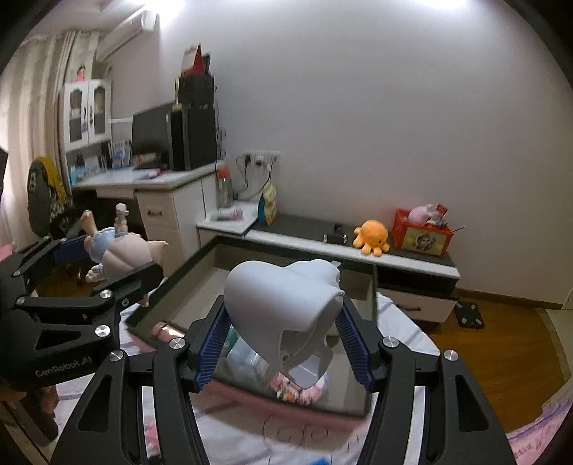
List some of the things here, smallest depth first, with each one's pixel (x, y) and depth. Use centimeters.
- red box: [427, 239], 98.0 cm
- pink plush toy: [418, 215], 99.1 cm
- orange octopus plush toy: [372, 235], 99.4 cm
- black computer tower: [191, 131], 100.9 cm
- black computer monitor: [149, 131], 121.6 cm
- clear plastic bottle: [224, 197], 132.6 cm

